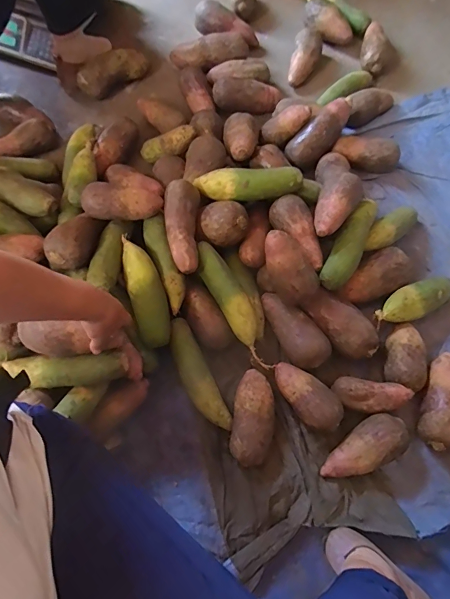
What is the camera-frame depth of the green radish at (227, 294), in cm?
73.8
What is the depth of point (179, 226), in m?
0.723
